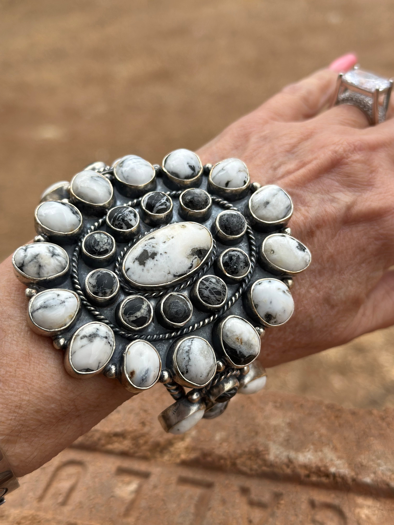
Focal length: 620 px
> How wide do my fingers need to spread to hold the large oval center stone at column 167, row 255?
1.5 centimeters or so.
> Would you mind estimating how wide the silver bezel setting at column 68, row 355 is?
roughly 1.1 centimeters
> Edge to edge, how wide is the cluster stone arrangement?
About 6.8 centimeters across.
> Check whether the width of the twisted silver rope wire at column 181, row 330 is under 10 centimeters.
Yes.
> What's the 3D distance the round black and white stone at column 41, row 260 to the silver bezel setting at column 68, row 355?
About 2.6 centimeters.
